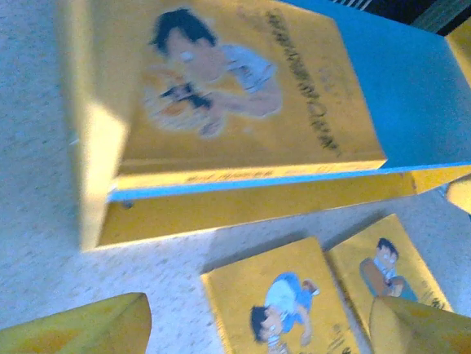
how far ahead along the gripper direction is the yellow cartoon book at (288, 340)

6.0 inches or so.

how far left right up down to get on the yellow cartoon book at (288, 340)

Move 1.2 inches to the right and 8.1 inches down.

